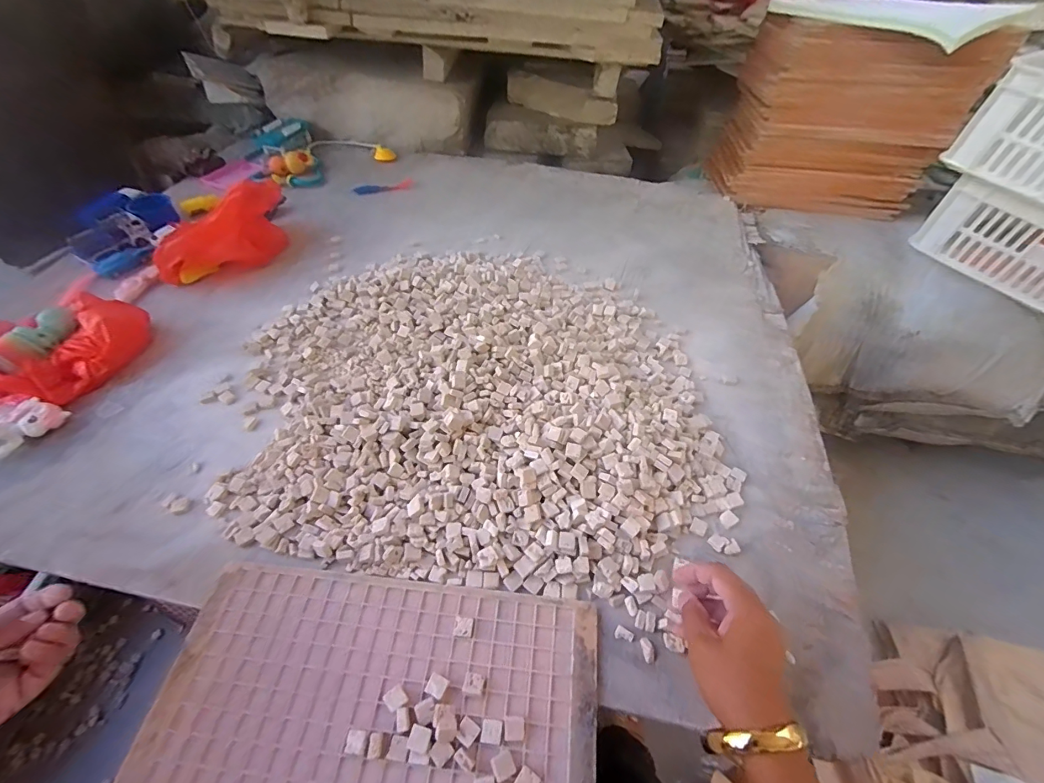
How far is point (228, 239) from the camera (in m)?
0.685
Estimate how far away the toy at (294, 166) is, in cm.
92.7
